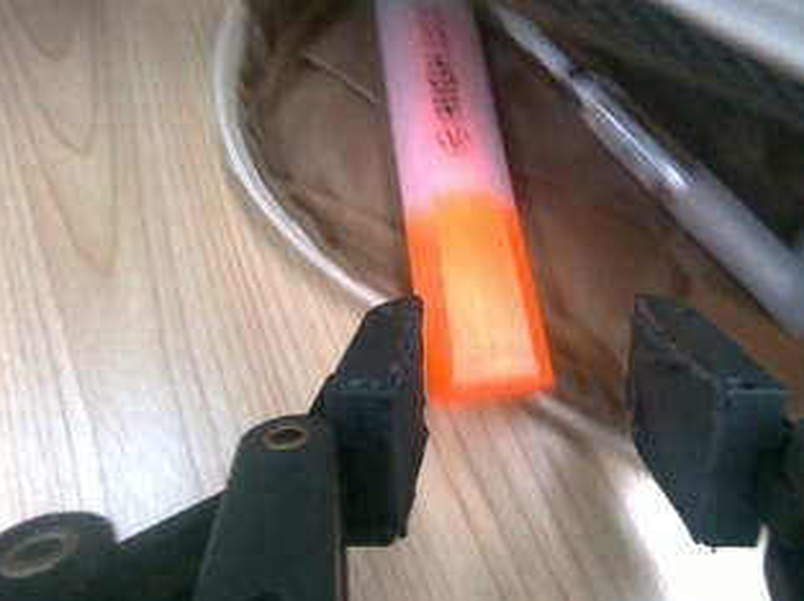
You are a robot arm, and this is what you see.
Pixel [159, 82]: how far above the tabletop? approx. 0.0 cm
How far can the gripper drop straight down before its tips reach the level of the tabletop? approx. 1.7 cm
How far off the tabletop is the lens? approx. 12.4 cm
